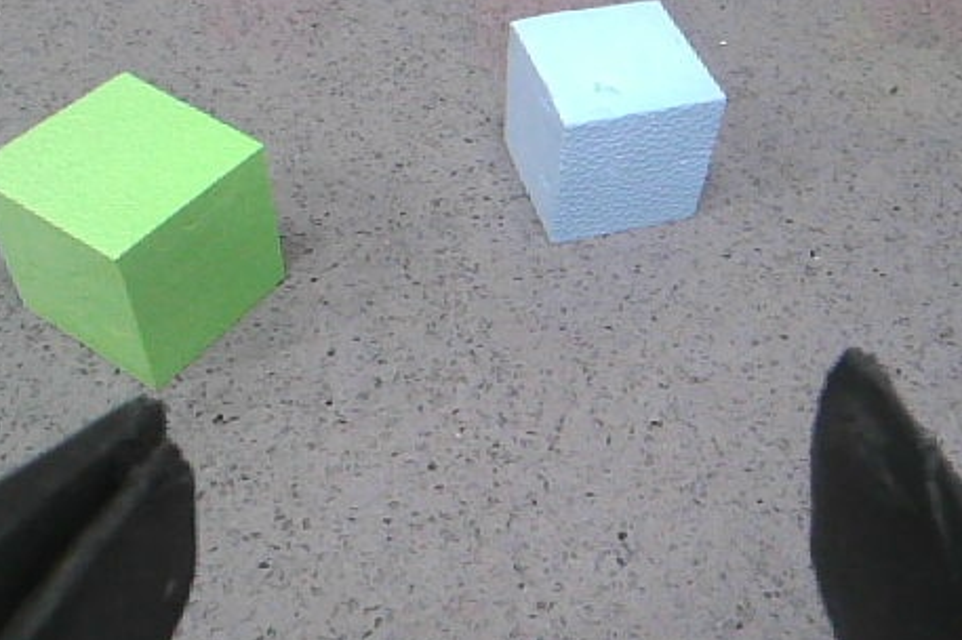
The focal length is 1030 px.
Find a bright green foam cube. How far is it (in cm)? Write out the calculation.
Pixel: (131, 205)
Opposite edges: (65, 107), (217, 335)
Apparent size = √((217 - 65)² + (335 - 107)²) = 274 px
True size ≈ 8.5 cm
Depth = focal length × true size / apparent size = 1030 × 8.5 / 274 = 32.0 cm
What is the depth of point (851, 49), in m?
0.483
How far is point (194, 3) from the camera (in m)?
0.471
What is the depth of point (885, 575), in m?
0.095
